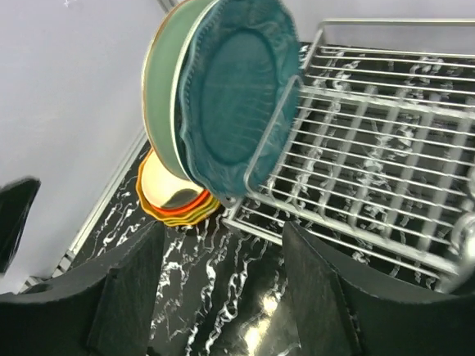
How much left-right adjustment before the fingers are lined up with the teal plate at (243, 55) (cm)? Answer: 2.0 cm right.
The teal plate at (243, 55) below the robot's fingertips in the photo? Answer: No.
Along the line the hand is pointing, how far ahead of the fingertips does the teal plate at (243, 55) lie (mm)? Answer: Roughly 216 mm.
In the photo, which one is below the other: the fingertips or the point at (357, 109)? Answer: The fingertips.
